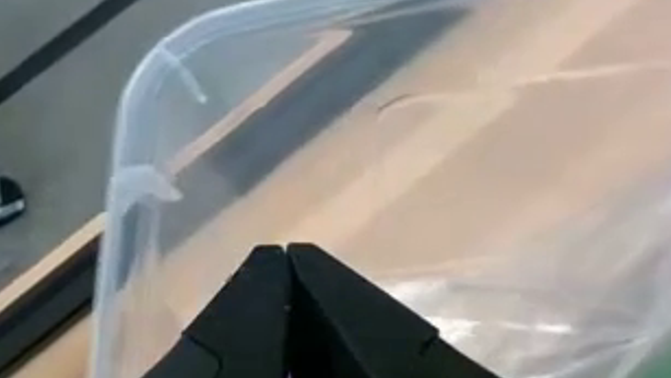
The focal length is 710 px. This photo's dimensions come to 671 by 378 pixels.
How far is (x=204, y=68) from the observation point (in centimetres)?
21.4

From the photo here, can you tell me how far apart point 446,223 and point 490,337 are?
0.05 m

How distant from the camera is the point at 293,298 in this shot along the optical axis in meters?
0.09

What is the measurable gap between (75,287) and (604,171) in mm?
243

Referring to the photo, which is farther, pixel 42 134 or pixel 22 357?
pixel 42 134

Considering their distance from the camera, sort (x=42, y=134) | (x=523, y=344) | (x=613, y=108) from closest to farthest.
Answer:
(x=523, y=344), (x=613, y=108), (x=42, y=134)

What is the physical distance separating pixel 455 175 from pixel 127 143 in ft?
0.56

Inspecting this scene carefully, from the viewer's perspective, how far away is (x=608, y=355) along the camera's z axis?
288 mm

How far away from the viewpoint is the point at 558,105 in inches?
13.09

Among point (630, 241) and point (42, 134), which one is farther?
point (42, 134)

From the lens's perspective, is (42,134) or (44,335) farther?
(42,134)

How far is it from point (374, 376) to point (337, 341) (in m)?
0.01

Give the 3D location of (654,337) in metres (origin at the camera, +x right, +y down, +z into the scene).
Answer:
(0.115, 0.054, 0.288)

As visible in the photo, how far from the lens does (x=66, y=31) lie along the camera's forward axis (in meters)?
1.68

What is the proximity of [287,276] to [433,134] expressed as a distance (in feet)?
0.81

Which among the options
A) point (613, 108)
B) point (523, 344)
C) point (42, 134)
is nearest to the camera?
point (523, 344)

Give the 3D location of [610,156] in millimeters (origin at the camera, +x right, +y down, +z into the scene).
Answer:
(114, -14, 325)

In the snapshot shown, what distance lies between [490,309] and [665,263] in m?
0.07

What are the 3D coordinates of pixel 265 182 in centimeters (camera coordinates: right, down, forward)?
(-3.3, -0.3, 32.8)

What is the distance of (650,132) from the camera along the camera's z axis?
326 millimetres

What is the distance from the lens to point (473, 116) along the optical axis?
0.33 meters

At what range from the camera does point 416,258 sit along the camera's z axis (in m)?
0.32

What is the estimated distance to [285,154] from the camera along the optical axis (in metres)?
0.33
